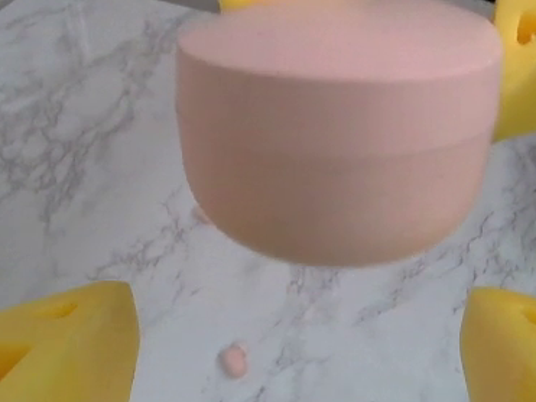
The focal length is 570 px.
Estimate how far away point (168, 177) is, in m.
0.54
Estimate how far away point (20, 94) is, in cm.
61.1
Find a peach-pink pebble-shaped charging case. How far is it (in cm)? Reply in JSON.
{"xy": [337, 109], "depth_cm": 5.2}
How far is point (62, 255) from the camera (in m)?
0.47
